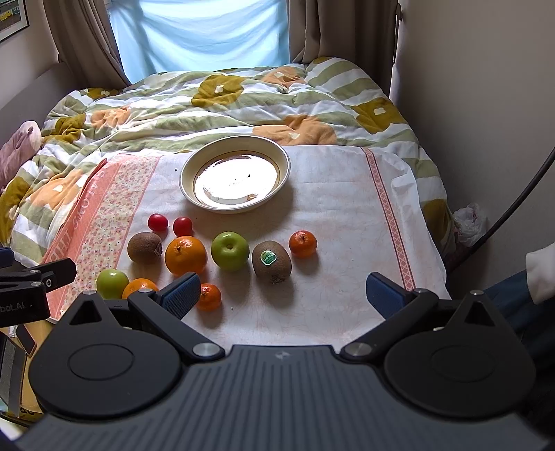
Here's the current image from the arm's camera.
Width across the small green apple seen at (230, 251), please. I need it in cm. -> 5.0
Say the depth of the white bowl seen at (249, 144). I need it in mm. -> 511
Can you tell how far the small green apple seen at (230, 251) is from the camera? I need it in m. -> 0.329
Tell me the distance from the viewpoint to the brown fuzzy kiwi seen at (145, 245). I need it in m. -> 0.343
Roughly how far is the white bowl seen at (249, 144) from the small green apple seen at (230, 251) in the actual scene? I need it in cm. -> 26.2
